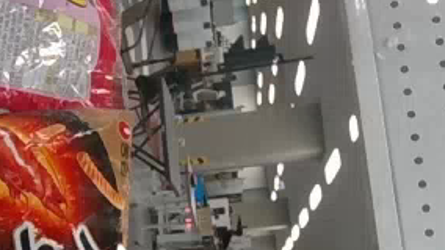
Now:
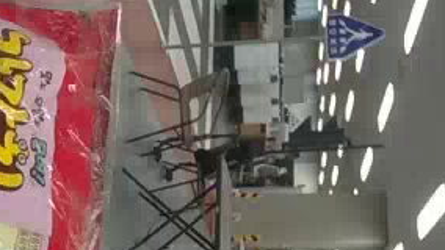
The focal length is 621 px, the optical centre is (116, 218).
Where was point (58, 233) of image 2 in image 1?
[103, 28]
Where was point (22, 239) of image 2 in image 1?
[90, 29]
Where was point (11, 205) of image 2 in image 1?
[84, 13]
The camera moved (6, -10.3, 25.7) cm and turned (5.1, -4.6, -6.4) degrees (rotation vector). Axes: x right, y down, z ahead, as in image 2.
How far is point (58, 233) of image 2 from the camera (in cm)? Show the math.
Match in image 1: (103, 28)
Lens distortion: small
With the camera's turn undone = (103, 28) rotated by (-5.1, 4.6, 6.4) degrees = (170, 89)
Parallax in y = 89 - 233 = -144 px
Pixels from centre = 89 - 218 = -129 px
Depth = (focal length · move down - pixels from centre · move ahead) / parallax = (621 · (-10.3) - (-129) · 25.7) / (-144) = (-6396.3 - (-3315.3)) / (-144) = -3081 / (-144) = 21.4 cm
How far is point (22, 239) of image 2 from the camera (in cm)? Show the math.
Match in image 1: (90, 29)
Lens distortion: small
With the camera's turn undone = (90, 29) rotated by (-5.1, 4.6, 6.4) degrees = (158, 89)
Parallax in y = 89 - 239 = -150 px
Pixels from centre = 89 - 218 = -129 px
Depth = (focal length · move down - pixels from centre · move ahead) / parallax = (621 · (-10.3) - (-129) · 25.7) / (-150) = (-6396.3 - (-3315.3)) / (-150) = -3081 / (-150) = 20.5 cm
